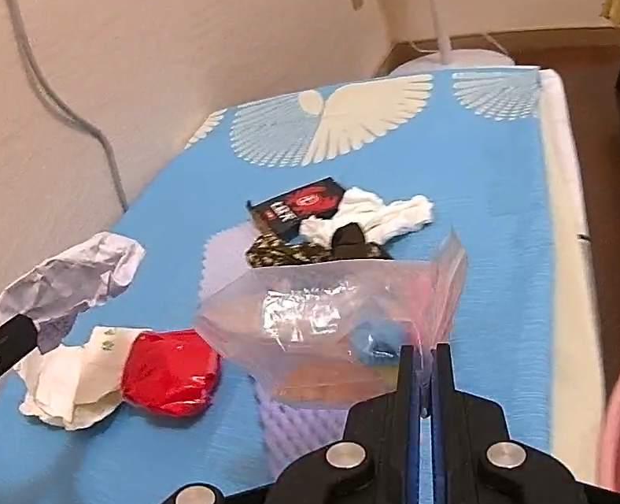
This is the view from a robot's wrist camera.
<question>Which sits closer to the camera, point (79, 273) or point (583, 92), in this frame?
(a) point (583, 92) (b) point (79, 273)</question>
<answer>b</answer>
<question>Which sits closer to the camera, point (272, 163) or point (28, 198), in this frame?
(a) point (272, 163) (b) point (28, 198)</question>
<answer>b</answer>
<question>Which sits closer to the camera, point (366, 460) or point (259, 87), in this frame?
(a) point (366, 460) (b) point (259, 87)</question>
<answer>a</answer>
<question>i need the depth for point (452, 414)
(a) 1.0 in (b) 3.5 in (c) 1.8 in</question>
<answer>b</answer>
